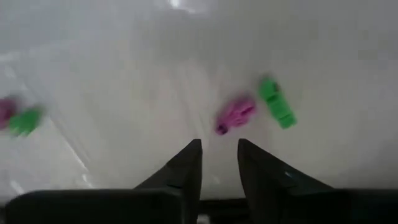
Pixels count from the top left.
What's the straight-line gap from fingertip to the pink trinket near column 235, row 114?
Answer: 3.0 centimetres
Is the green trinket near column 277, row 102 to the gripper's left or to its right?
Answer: Right
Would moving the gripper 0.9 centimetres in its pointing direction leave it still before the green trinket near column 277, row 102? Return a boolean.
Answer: True
